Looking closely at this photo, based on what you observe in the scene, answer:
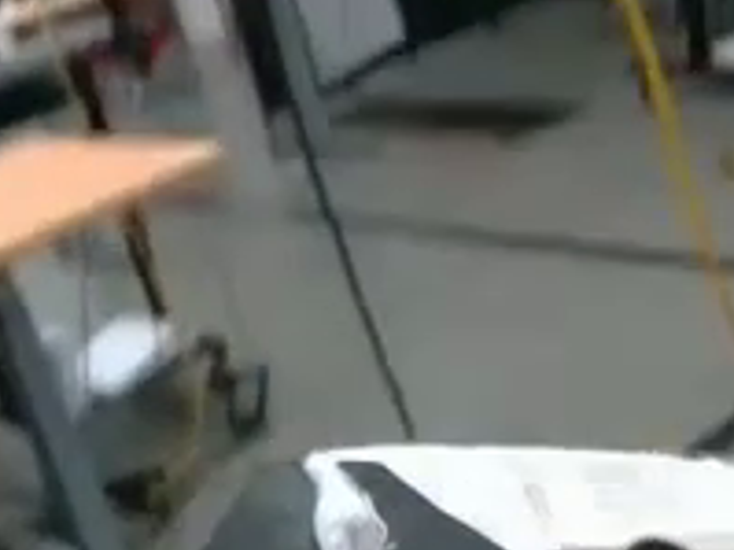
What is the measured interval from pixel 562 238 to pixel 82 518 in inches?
69.03

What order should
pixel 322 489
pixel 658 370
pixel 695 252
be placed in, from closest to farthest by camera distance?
pixel 322 489 → pixel 658 370 → pixel 695 252

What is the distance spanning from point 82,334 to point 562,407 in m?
1.450

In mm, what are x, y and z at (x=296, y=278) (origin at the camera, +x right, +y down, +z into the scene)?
(-230, 14, 3779)

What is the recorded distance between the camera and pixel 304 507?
0.308 feet

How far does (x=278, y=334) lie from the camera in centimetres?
340.8

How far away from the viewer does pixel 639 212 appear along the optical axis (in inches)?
138.48

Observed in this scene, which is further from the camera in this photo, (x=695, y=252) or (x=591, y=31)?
(x=591, y=31)

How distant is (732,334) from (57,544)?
62.87 inches

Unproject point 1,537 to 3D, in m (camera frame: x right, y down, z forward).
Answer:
(-0.836, 0.599, 2.631)

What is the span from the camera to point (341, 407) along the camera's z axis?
9.582 feet

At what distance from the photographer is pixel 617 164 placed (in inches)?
154.54

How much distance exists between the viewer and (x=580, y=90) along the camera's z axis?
15.799ft

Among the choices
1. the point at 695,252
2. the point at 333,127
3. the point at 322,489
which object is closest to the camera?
the point at 322,489

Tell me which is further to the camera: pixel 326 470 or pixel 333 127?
pixel 333 127

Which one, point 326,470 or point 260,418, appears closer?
point 326,470

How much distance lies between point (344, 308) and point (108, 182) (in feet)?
5.136

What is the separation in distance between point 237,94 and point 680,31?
162.3 centimetres

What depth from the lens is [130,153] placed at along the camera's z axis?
2113mm

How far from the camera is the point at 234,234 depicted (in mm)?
4301

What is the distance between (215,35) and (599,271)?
76.15 inches

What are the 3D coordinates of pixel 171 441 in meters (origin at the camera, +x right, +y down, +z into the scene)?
(-0.493, 0.416, 2.943)

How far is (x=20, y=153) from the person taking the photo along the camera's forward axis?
2391 millimetres
